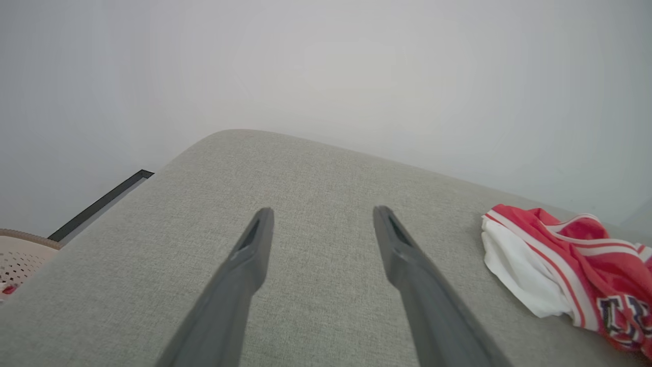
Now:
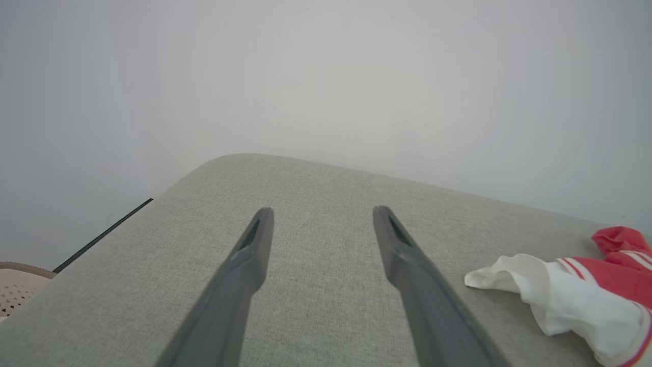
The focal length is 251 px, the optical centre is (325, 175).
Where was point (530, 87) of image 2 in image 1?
[522, 82]
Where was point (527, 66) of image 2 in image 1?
[523, 61]
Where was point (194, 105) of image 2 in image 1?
[192, 76]
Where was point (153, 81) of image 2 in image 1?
[149, 48]
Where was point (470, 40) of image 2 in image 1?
[472, 31]
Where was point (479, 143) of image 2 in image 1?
[469, 132]
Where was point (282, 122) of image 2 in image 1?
[282, 99]
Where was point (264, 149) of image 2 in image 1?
[262, 125]
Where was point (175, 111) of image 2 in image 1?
[172, 81]
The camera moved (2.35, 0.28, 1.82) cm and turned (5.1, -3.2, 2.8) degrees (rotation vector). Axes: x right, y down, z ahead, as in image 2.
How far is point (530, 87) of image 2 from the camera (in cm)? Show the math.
Same point in image 1: (522, 82)
Lens distortion: too large to triangulate
Depth ≈ 44.6 cm
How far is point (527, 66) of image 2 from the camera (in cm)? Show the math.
Same point in image 1: (523, 61)
Lens distortion: too large to triangulate
Depth ≈ 43.1 cm
